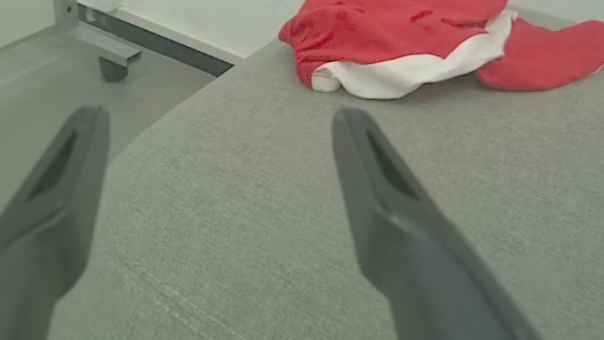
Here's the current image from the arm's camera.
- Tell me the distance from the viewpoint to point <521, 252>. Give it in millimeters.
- Approximately 309 millimeters.
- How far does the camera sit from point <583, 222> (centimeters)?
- Around 32.6 centimeters.
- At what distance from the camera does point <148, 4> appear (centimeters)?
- That's 103.7 centimeters.
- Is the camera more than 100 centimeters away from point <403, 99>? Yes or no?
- no
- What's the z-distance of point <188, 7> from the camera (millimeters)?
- Roughly 1000 millimeters.
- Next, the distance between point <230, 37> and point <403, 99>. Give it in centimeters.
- I get 64.8 centimeters.
